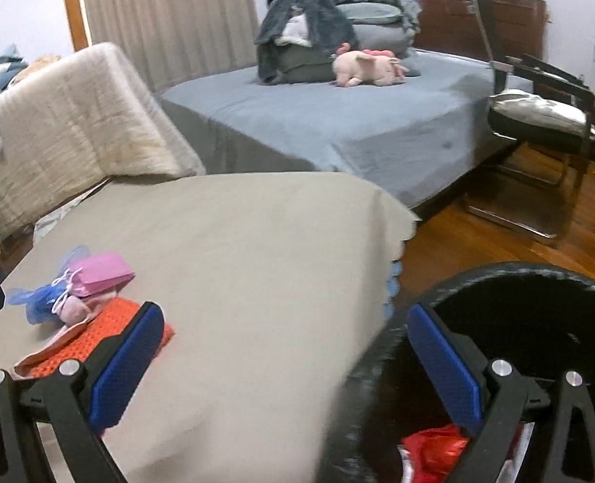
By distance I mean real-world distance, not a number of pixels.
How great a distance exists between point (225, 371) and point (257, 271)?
0.381 ft

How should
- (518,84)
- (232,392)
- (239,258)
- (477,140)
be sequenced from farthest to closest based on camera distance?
1. (518,84)
2. (477,140)
3. (239,258)
4. (232,392)

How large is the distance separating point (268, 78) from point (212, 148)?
541 mm

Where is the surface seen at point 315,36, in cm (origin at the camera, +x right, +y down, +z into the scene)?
(8.9, -92.9, 113.5)

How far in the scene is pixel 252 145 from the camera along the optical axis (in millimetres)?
853

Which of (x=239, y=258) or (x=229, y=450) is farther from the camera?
(x=239, y=258)

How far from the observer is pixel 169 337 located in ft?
0.850

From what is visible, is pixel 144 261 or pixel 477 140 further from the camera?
pixel 477 140

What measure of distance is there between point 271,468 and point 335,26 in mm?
1497

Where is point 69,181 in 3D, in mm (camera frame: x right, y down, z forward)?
(-458, -114, 468)

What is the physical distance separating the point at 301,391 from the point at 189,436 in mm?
96

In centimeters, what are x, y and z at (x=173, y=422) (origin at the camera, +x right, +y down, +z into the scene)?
(-9.6, 14.7, 19.4)

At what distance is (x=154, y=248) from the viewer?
0.366 meters

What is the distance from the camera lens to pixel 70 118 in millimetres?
414

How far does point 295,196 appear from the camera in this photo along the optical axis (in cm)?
41.1

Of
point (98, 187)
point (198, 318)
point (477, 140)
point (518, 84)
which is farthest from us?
point (518, 84)

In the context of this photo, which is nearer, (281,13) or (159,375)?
(159,375)

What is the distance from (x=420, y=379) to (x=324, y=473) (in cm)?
12.8

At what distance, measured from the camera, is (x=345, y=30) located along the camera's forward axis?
3.669 feet

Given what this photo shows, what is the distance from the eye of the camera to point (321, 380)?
21.7 cm

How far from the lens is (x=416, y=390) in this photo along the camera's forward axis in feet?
0.760

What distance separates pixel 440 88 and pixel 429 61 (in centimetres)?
76.6

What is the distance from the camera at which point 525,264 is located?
240 millimetres
